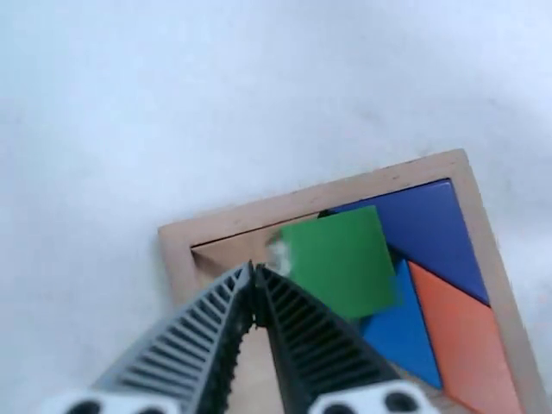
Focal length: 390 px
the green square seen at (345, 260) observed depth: 13.4 cm
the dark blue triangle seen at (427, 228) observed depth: 14.4 cm
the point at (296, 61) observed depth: 16.2 cm
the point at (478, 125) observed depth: 16.0 cm
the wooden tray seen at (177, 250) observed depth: 14.2 cm
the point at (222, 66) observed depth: 16.0 cm
